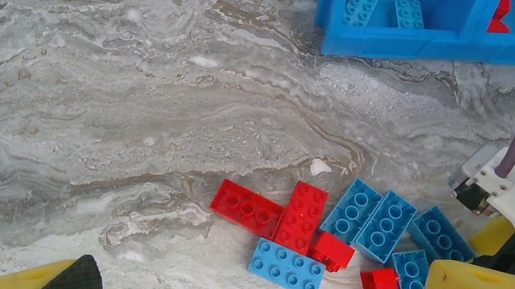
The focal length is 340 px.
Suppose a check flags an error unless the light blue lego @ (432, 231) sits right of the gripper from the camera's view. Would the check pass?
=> yes
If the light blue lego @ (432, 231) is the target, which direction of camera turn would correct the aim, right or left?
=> right
